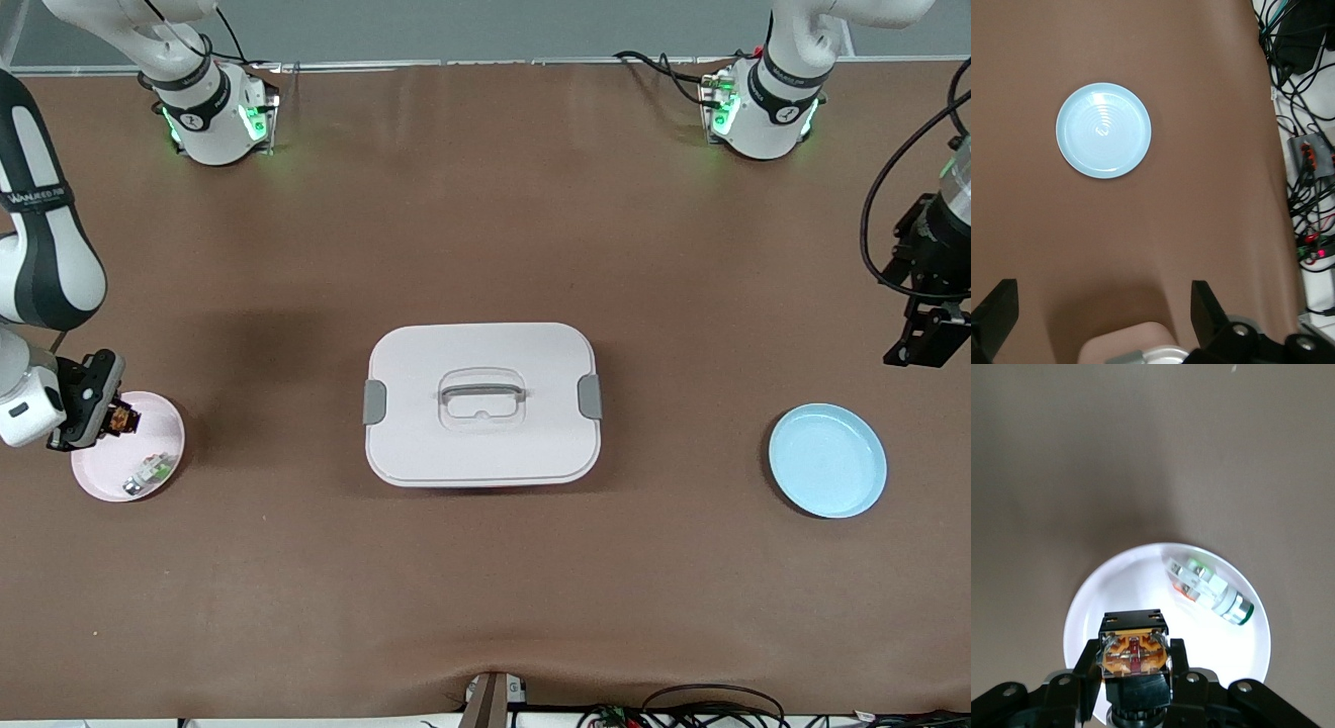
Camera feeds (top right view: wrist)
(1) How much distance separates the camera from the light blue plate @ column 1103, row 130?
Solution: Around 0.586 m.
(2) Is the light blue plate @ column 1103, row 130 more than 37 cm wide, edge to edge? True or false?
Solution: False.
